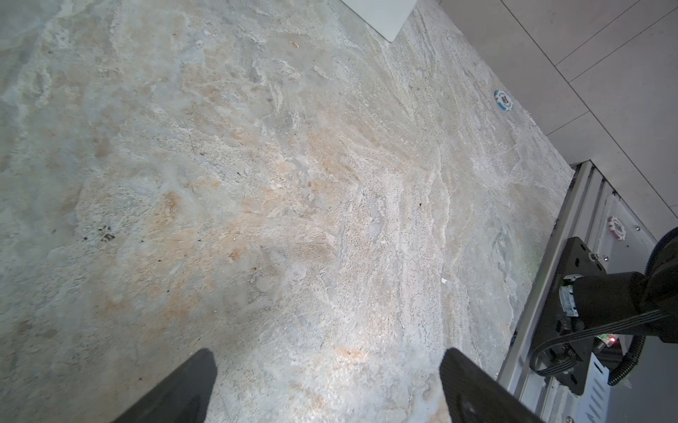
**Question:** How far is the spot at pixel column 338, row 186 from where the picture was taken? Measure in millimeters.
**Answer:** about 238 mm

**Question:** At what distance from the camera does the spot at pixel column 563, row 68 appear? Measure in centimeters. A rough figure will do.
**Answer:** about 40 cm

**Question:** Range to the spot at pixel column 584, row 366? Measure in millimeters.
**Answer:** about 276 mm

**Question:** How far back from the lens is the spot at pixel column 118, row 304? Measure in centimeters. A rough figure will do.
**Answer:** about 15 cm

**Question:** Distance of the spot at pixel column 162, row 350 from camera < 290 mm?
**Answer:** yes

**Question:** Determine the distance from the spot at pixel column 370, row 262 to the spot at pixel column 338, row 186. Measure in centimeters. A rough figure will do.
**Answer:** about 8 cm

